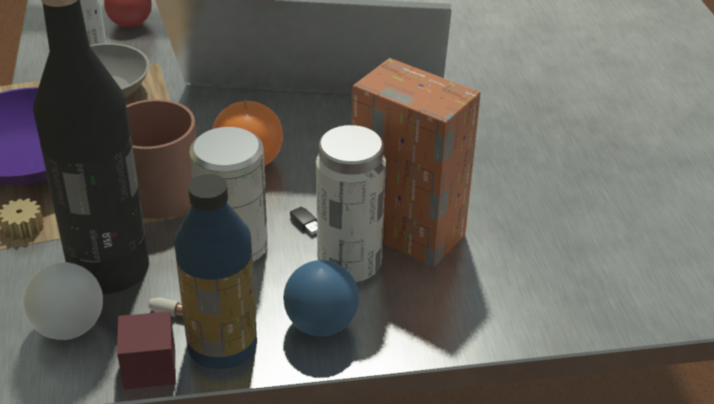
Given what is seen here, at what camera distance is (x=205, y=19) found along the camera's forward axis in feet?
3.606

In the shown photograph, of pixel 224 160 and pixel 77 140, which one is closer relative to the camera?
pixel 77 140

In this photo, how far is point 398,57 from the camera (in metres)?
1.144

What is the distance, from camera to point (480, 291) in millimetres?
978

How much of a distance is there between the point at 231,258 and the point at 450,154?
227 millimetres

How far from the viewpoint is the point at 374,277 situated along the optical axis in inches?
38.99

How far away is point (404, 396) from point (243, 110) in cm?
97.4

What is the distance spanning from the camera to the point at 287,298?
902mm

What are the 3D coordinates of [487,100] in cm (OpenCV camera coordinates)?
(15.3, -11.9, 122.8)

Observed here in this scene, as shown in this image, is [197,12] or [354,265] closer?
[354,265]

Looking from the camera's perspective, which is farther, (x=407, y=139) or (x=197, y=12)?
(x=197, y=12)

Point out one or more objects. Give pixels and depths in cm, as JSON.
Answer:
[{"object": "USB stick", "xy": [304, 220], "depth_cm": 104.0}]

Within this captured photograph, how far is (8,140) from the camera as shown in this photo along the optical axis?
114.1cm

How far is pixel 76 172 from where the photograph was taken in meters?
0.877

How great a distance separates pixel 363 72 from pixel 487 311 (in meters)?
0.351

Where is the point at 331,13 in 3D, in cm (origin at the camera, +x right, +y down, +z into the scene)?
(-2.6, -19.3, 106.9)

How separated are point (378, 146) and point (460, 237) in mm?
169

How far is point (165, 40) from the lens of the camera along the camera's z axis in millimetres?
1321
